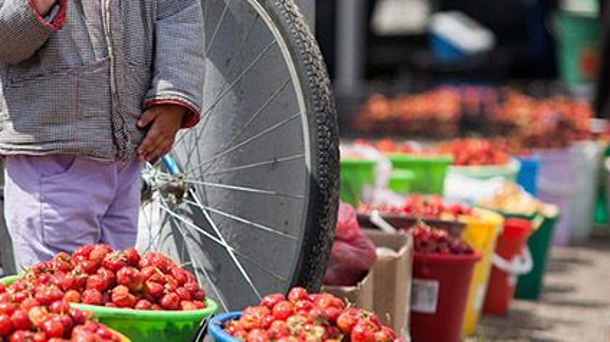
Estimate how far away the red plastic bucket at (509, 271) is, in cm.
825.0
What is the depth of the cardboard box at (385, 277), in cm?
616.0
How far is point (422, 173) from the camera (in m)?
9.125
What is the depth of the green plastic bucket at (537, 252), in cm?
892.2
